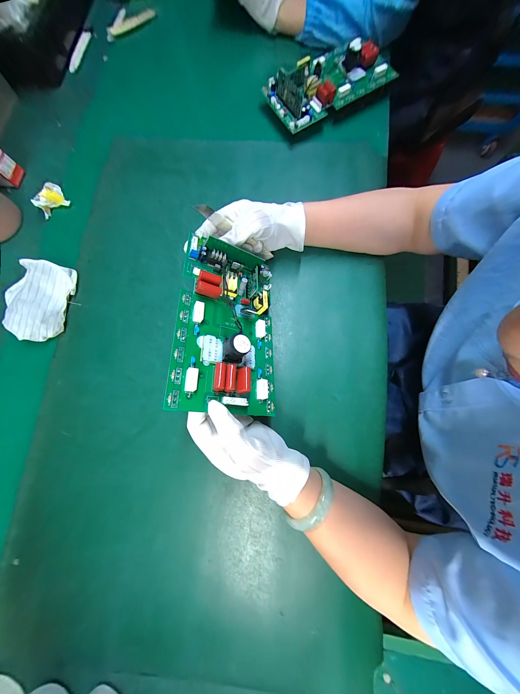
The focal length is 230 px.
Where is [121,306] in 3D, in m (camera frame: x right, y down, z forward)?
(-0.228, -0.067, 0.373)

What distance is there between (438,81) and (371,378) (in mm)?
841

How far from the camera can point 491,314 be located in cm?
25.9

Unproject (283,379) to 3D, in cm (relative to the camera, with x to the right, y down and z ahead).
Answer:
(3.5, 4.9, 34.4)

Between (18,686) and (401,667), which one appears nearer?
(18,686)

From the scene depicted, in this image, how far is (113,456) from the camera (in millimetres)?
321

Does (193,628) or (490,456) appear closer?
(490,456)

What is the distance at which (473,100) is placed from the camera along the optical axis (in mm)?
693

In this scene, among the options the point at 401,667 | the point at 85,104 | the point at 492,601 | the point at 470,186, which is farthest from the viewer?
the point at 85,104

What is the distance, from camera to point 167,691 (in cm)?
26.9

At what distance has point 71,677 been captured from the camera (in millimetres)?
274

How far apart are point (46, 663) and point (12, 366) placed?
388 millimetres

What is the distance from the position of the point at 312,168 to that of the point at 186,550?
2.179 feet

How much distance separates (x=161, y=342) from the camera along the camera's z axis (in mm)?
360

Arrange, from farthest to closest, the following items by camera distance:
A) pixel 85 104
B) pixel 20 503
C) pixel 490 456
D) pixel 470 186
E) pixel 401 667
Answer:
1. pixel 85 104
2. pixel 401 667
3. pixel 20 503
4. pixel 470 186
5. pixel 490 456

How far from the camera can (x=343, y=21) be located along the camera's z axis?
1.485ft

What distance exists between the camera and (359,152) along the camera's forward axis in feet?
1.382

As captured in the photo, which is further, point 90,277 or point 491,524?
point 90,277

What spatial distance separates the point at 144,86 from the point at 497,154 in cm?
184.9

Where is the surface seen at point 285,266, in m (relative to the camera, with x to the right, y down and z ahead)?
(0.042, -0.133, 0.376)

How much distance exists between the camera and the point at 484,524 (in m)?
0.192

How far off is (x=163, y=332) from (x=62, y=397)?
0.180m

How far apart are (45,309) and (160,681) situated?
514 mm
